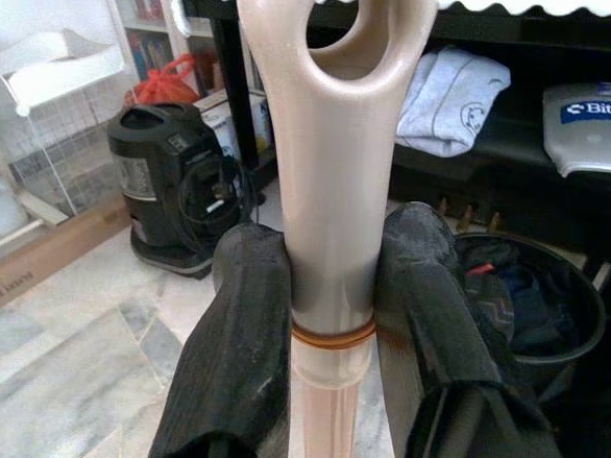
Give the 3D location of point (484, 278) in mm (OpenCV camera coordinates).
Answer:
(308, 84, 733)

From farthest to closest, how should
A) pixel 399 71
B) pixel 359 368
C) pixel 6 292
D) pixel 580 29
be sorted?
pixel 6 292, pixel 580 29, pixel 359 368, pixel 399 71

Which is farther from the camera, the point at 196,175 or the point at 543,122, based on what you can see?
the point at 196,175

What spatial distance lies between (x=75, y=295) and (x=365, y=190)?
1.25 metres

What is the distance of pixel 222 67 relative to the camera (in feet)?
3.78

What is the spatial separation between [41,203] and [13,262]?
0.30m

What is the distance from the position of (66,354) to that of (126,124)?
573 millimetres

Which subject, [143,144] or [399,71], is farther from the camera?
[143,144]

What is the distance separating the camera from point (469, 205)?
119.5 centimetres

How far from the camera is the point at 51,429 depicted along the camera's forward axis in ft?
2.83

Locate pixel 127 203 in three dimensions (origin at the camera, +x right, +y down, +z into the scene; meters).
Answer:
(-0.472, -0.066, 1.108)

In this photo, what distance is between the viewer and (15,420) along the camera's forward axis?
88.2cm

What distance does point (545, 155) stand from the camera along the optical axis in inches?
27.50

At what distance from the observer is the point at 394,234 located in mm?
99

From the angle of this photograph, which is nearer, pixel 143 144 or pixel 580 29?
pixel 580 29

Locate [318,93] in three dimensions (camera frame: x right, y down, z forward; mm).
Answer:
(2, -21, 64)

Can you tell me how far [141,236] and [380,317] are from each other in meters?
1.17

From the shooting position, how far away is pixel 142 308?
3.570 ft

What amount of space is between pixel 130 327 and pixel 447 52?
94.5 cm

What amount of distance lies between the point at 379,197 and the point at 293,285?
2.8 cm

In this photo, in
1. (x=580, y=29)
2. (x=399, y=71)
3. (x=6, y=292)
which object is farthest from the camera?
(x=6, y=292)

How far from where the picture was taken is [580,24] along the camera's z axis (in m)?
0.63

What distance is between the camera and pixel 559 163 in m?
0.67
